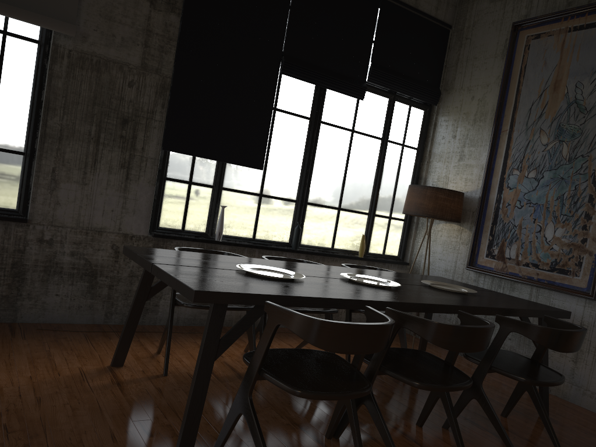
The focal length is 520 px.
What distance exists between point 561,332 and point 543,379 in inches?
17.3

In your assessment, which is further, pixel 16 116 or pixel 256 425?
pixel 16 116

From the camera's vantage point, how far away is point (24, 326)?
15.9 ft

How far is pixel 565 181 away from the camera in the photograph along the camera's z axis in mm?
5624

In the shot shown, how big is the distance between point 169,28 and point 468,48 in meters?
4.08

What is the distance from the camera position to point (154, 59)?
523 cm

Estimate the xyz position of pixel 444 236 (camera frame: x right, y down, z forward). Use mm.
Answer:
(1999, -48, 7046)

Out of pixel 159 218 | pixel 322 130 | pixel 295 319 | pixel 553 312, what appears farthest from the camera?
pixel 322 130

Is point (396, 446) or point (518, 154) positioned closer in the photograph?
point (396, 446)

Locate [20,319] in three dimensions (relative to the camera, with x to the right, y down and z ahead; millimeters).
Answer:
(-2652, 762, 4933)

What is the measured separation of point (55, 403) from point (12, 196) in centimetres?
234

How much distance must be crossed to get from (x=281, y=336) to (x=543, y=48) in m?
4.55

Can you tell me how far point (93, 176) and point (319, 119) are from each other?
2.79m

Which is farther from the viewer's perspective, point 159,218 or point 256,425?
point 159,218

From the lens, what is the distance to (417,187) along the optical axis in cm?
652

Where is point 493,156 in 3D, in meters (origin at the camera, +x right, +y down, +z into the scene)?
(2.46, -1.06, 6.51)

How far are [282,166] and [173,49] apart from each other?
181 centimetres

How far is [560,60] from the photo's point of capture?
5.82 meters

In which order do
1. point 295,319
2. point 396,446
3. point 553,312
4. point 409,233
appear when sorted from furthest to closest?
point 409,233, point 553,312, point 396,446, point 295,319

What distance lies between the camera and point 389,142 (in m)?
7.12

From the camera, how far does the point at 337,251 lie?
22.7 feet

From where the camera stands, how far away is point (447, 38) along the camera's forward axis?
7306 mm

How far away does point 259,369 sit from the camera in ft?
9.53
